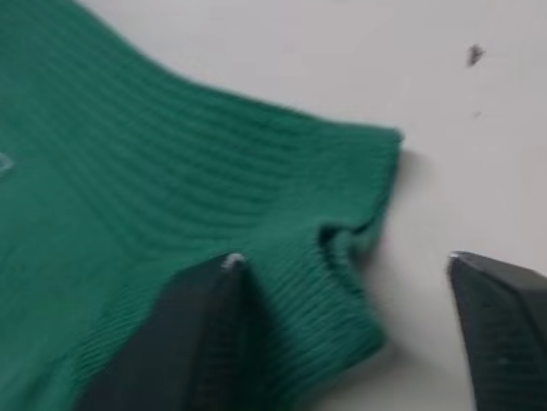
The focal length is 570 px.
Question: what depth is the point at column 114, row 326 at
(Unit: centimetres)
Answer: 10.8 centimetres.

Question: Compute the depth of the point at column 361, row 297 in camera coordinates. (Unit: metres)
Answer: 0.092 metres.

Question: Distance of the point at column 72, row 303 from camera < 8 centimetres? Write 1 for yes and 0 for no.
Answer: 0

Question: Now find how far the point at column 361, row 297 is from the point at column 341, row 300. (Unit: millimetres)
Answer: 4 millimetres.

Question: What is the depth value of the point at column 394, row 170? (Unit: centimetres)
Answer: 11.5 centimetres.

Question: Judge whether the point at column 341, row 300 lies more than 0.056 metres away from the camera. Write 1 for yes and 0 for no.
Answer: 1

